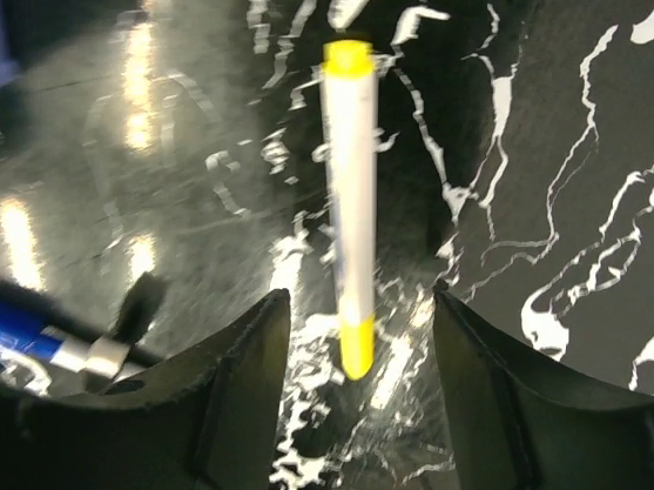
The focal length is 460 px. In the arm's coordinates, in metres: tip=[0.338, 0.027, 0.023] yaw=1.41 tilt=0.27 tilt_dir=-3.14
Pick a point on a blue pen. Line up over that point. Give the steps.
Blue pen: at (31, 333)
Spot straight below the gripper: (359, 286)
Error right in the picture ≈ -0.132 m
Error up in the picture ≈ -0.031 m
Picture right, in the arm's axes = (cos(yaw), sin(yaw)) = (cos(1.41), sin(1.41)) = (0.160, 0.987)
Picture up, in the arm's axes = (-sin(yaw), cos(yaw)) = (-0.987, 0.160)
Move = error right × picture right + error up × picture up = -0.132 × (0.160, 0.987) + (-0.031) × (-0.987, 0.160) = (0.009, -0.135) m
Target = tip + move = (0.338, 0.027) + (0.009, -0.135) = (0.347, -0.108) m
Distance to move = √(0.009² + (-0.135)²) = 0.135 m
Already lined up (within 0.02 m)? 0.135 ≥ 0.02, so no
